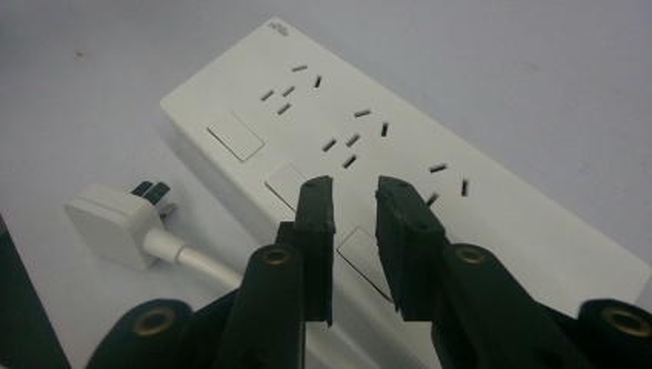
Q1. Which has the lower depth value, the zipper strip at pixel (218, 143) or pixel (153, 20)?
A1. Not in view.

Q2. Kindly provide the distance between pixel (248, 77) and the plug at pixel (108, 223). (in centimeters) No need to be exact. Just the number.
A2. 10

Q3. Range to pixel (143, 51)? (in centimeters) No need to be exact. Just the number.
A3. 22

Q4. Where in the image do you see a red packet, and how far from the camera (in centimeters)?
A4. Not found.

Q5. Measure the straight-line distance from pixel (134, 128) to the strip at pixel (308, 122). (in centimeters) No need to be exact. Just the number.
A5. 11

